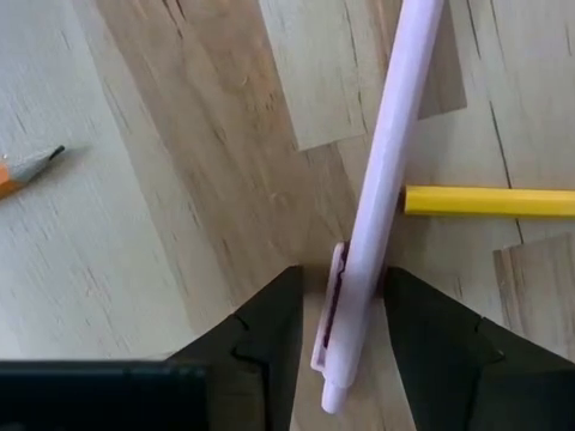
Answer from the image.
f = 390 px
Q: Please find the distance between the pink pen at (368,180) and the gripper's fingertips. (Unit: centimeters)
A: ~3.1 cm.
